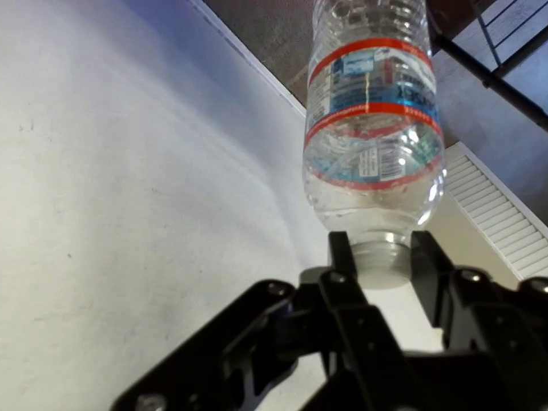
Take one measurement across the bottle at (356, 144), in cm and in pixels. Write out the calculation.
Physical span ≈ 6.1 cm
Edge pixels: (304, 144), (443, 144)
Span in the image = 443 - 304 = 139 px
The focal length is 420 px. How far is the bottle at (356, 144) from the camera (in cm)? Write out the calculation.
Distance = focal length · physical span / span in the image = 420 · 6.1 / 139 = 18.4 cm
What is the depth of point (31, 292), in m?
0.211
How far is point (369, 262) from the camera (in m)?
0.165
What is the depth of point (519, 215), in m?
1.610
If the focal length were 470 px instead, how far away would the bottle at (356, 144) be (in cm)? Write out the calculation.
Distance = focal length · physical span / span in the image = 470 · 6.1 / 139 = 20.6 cm
